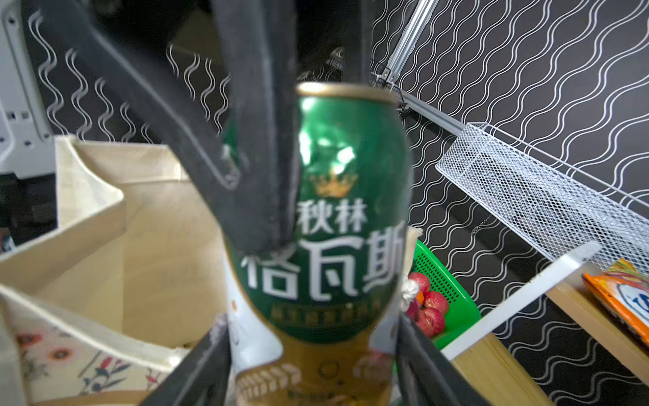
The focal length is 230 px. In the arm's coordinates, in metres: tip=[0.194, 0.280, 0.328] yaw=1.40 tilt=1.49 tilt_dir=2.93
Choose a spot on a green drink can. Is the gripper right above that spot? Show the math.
Green drink can: at (314, 296)
Spot straight below the gripper: (310, 326)
Gap right in the picture ≈ -0.014 m
Gap up in the picture ≈ -0.014 m, ignoring height (the point only appears above the landing spot because of the viewpoint)
Picture right, in the arm's axes = (cos(yaw), sin(yaw)) = (cos(1.40), sin(1.40)) = (0.170, 0.985)
Picture up, in the arm's axes = (-sin(yaw), cos(yaw)) = (-0.985, 0.170)
Move = gap right · picture right + gap up · picture up = -0.014 · (0.170, 0.985) + (-0.014) · (-0.985, 0.170) = (0.011, -0.016) m
Target = tip + move = (0.194, 0.280) + (0.011, -0.016) = (0.205, 0.264) m
Distance to move = √(0.011² + (-0.016)²) = 0.019 m
Lined up (within 0.02 m)? 0.019 < 0.02, so yes
